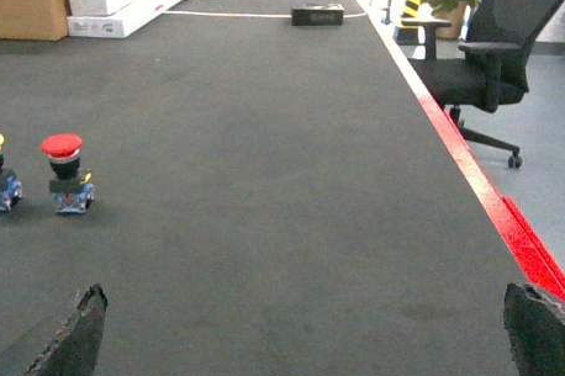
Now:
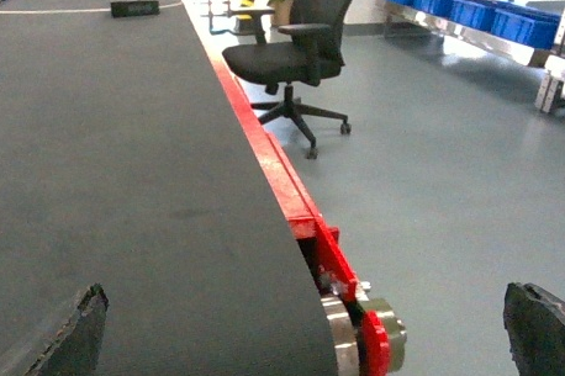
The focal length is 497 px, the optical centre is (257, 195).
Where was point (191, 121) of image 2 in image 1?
[402, 167]
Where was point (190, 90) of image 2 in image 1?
[393, 124]
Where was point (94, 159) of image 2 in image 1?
[295, 206]
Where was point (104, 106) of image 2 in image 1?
[297, 134]
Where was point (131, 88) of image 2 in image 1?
[324, 113]
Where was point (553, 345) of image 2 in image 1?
on the gripper
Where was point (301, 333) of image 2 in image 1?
out of view
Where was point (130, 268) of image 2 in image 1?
out of view
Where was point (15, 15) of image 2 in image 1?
[197, 17]
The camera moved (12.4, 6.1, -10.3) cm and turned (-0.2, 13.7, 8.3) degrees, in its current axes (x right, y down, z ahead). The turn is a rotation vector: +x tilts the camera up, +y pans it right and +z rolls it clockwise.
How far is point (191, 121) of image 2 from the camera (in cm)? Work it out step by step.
In image 1: (402, 167)
Lens distortion: small
Without the rotation = (402, 167) rotated by (0.2, -13.7, -8.3) degrees = (274, 155)
Disparity in x = 274 − 191 = 83 px
Pixels from centre = 274 − 257 = 17 px
Depth = (focal length × move right − pixels from centre × move ahead) ÷ disparity = (497 × 12.4 − 17 × (-10.3)) ÷ 83 = (6162.8 − (-175.1)) ÷ 83 = 6337.9 ÷ 83 = 76.4 cm
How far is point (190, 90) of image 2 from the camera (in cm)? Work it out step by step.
In image 1: (393, 124)
Lens distortion: small
Without the rotation = (393, 124) rotated by (0.2, -13.7, -8.3) degrees = (260, 115)
Disparity in x = 260 − 190 = 70 px
Pixels from centre = 260 − 257 = 3 px
Depth = (focal length × move right − pixels from centre × move ahead) ÷ disparity = (497 × 12.4 − 3 × (-10.3)) ÷ 70 = (6162.8 − (-30.9)) ÷ 70 = 6193.7 ÷ 70 = 88.5 cm
